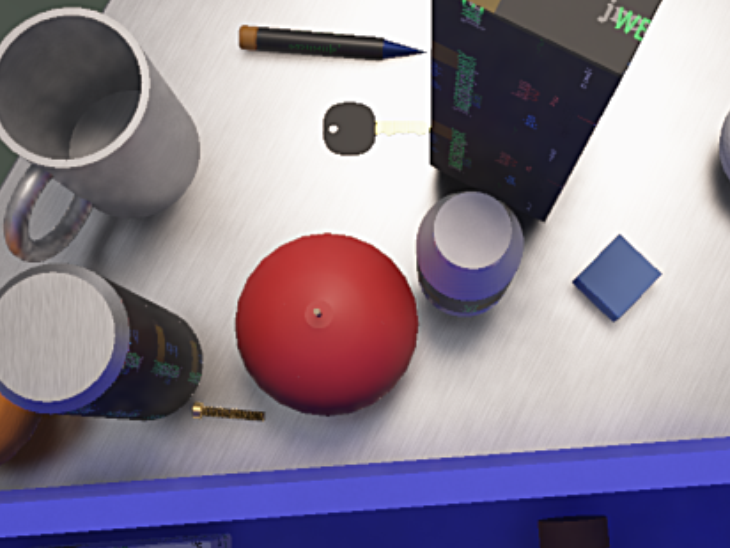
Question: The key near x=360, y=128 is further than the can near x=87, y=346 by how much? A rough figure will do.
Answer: Roughly 0.14 m.

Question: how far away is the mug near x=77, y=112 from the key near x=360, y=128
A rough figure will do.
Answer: Roughly 0.14 m.

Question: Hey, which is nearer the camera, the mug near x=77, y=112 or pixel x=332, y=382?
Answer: Pixel x=332, y=382.

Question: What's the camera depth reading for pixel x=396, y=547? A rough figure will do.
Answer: Roughly 0.49 m.

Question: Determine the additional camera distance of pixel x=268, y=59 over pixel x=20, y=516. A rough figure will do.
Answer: Roughly 0.25 m.

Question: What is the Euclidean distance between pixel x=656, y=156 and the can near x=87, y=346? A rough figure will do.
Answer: Roughly 0.28 m.

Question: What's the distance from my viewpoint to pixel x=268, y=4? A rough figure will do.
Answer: Roughly 0.53 m.

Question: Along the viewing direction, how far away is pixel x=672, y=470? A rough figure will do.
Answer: Roughly 0.27 m.

